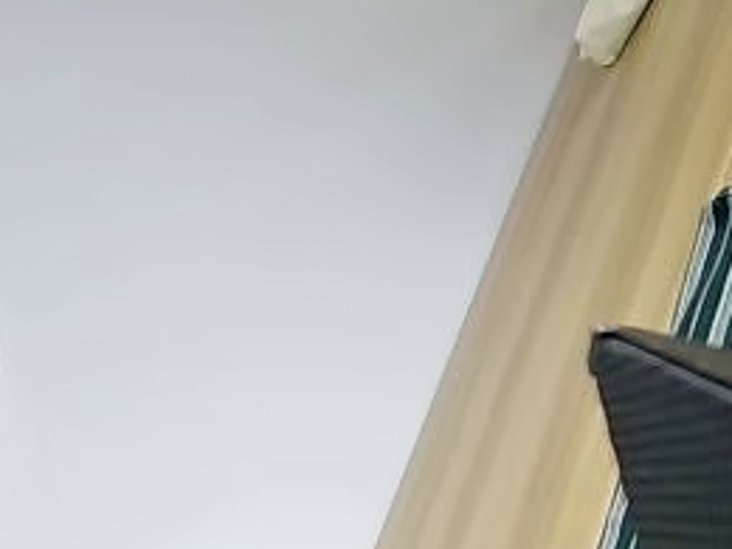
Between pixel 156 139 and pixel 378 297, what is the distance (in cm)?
23.8

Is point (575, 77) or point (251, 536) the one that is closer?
point (251, 536)

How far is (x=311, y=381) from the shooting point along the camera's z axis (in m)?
0.706

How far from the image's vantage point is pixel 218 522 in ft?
2.155

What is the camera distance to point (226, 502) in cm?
66.3

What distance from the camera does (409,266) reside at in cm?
75.8

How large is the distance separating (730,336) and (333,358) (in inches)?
16.13

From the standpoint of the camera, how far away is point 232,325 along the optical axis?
0.700 meters

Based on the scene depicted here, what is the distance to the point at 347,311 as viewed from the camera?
2.397ft

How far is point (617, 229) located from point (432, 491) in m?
0.244

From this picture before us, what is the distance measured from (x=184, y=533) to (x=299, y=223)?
0.895 feet

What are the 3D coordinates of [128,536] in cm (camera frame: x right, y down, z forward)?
(-18.1, 19.8, 63.6)

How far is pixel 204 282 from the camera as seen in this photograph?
0.702 m

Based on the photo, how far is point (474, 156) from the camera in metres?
0.806

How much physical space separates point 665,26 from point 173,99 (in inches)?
15.97

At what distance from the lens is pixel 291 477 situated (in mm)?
682

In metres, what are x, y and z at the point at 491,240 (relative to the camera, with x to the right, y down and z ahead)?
(0.112, -0.031, 0.794)

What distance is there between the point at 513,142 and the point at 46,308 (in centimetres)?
45.7

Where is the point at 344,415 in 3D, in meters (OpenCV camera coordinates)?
(-0.019, 0.116, 0.707)
